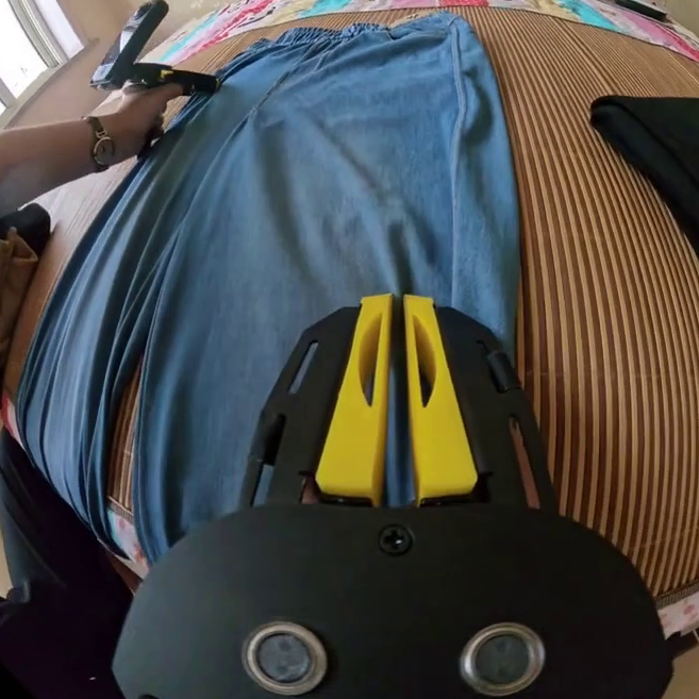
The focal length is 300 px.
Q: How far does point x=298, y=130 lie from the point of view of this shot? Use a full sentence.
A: The camera is separated from point x=298, y=130 by 22.4 cm.
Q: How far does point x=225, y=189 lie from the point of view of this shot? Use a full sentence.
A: The camera is separated from point x=225, y=189 by 21.6 cm.
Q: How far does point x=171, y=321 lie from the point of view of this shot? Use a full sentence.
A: The camera is separated from point x=171, y=321 by 19.6 cm.
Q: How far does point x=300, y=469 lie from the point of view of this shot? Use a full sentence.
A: The camera is separated from point x=300, y=469 by 6.7 cm.
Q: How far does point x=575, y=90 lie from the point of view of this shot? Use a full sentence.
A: The camera is separated from point x=575, y=90 by 16.5 cm.
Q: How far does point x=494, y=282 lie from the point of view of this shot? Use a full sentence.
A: The camera is separated from point x=494, y=282 by 12.8 cm.
